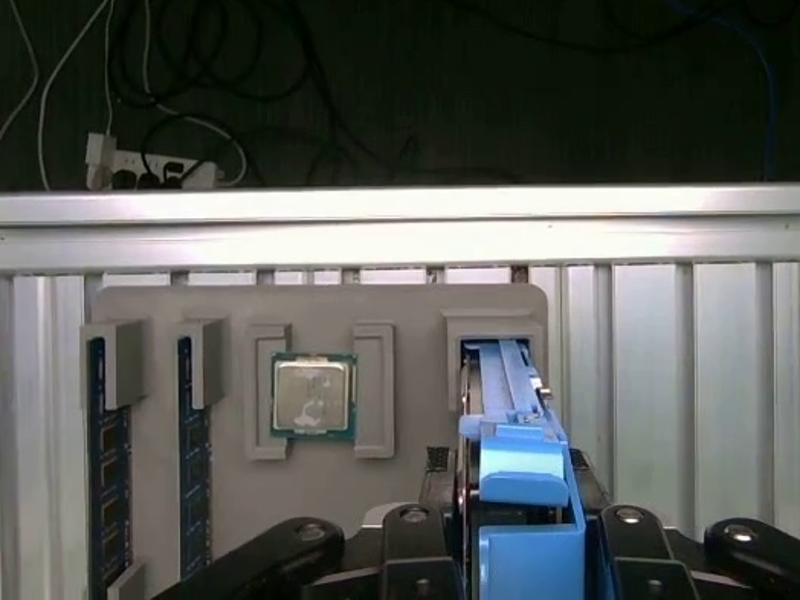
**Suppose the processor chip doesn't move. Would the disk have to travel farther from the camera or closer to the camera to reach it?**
Farther

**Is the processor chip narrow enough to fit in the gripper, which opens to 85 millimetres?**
Yes

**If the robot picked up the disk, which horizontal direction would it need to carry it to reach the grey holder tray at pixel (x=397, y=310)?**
Left

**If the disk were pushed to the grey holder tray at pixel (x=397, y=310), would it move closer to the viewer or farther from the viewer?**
Farther

